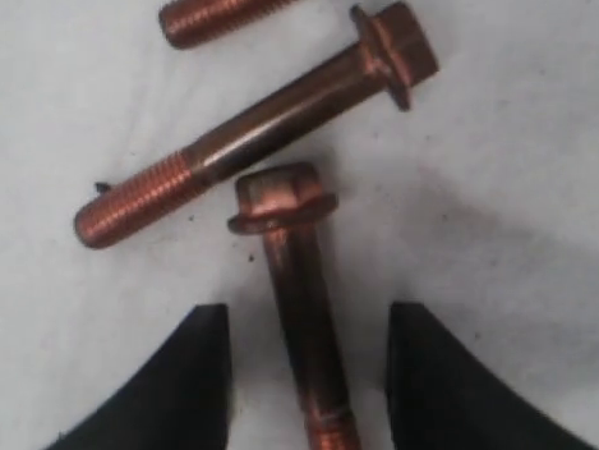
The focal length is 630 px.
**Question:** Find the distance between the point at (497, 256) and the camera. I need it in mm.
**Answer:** About 121 mm

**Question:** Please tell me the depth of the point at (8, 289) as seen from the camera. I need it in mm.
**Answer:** About 132 mm

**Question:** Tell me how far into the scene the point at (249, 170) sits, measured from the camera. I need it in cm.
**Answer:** About 12.1 cm

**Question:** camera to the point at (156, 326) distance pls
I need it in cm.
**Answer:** About 13.0 cm

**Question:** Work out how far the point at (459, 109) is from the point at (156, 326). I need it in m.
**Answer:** About 0.074 m

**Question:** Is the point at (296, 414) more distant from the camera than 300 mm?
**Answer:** No

